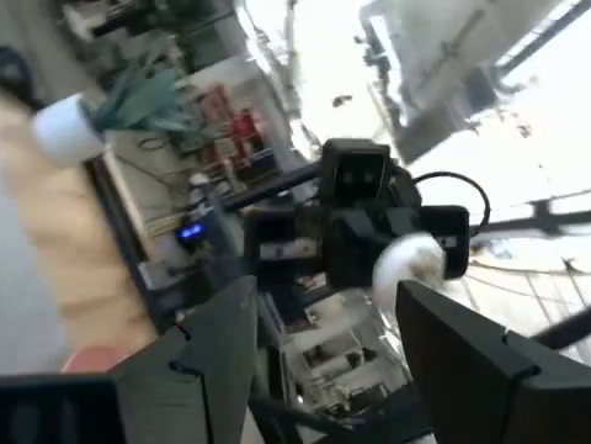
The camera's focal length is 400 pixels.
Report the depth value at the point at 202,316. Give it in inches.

I'd estimate 3.1 inches.

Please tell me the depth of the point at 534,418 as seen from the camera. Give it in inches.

It's about 2.2 inches away.

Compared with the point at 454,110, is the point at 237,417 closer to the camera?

Yep

